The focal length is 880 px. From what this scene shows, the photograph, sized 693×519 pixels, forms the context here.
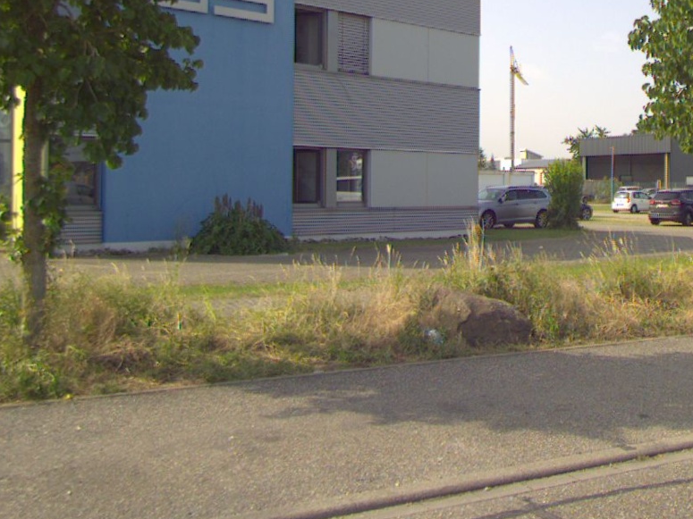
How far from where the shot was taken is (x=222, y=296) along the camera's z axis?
1041 centimetres

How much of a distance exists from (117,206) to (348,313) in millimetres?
11490

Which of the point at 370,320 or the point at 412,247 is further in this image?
the point at 412,247

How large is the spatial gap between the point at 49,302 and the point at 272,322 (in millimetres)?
1862

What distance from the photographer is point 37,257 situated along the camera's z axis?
7.11 m

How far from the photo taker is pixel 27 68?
6.66 meters

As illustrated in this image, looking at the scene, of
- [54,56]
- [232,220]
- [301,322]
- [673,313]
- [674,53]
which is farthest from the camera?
[232,220]

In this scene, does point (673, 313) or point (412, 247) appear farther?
point (412, 247)

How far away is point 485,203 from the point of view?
97.3ft

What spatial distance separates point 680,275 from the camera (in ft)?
35.6

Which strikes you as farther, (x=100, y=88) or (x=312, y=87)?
(x=312, y=87)

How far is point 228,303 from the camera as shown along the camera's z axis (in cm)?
969

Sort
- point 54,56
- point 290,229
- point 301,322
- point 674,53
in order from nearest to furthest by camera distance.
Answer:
point 54,56, point 301,322, point 674,53, point 290,229

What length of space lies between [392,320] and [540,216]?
22569 mm

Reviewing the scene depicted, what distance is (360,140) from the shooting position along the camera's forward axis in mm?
22877

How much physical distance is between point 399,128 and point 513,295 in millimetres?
15355

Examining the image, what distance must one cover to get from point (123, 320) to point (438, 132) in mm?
17750

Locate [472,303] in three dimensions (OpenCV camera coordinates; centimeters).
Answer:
(116, 38, 801)

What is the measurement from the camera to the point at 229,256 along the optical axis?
16.9m

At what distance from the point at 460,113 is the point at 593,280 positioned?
51.1 feet

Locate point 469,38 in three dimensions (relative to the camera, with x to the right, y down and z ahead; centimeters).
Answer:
(357, -618, 2497)

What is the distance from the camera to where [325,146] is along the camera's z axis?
877 inches

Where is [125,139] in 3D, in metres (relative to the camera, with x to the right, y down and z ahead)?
(-1.67, -0.89, 6.96)
